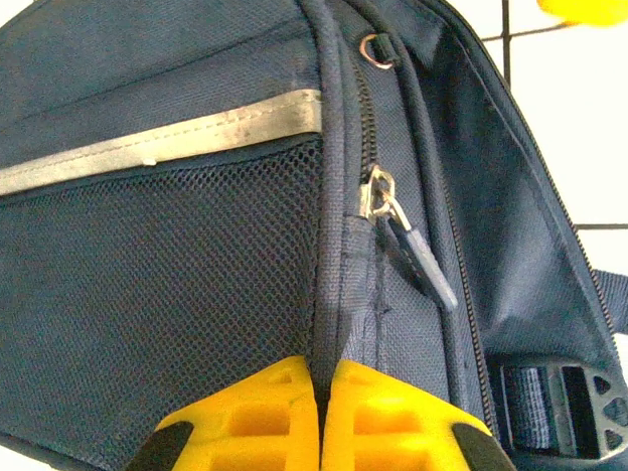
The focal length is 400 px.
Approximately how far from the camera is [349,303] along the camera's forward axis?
86 millimetres

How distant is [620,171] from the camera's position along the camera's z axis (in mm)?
170

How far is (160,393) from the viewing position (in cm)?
11.1

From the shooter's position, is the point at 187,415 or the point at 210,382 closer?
the point at 187,415

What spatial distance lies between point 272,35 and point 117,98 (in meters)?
0.057

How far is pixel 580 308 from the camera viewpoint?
0.132 meters

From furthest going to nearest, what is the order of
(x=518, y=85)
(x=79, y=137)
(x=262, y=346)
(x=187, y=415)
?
(x=518, y=85)
(x=79, y=137)
(x=262, y=346)
(x=187, y=415)

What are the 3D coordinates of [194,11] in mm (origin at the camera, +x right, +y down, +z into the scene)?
(-34, -64, 113)

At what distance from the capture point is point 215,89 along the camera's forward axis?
106 millimetres

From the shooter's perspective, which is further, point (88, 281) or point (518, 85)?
point (518, 85)

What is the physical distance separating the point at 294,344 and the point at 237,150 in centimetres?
5.2

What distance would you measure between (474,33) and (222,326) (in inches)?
5.21

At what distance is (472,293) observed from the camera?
0.481 feet

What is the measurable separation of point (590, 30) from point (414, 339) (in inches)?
7.07

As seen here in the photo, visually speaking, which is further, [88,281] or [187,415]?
[88,281]

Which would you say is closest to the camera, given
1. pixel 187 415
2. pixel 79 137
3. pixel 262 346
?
pixel 187 415

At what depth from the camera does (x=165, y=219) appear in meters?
0.118

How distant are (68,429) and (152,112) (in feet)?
0.345

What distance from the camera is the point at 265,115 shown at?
99 millimetres

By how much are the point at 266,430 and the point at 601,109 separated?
0.197 m

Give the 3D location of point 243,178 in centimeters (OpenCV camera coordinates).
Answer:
(-1.9, -1.5, 10.4)

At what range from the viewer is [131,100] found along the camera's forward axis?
0.395ft

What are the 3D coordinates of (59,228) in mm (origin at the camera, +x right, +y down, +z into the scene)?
(-89, -2, 138)
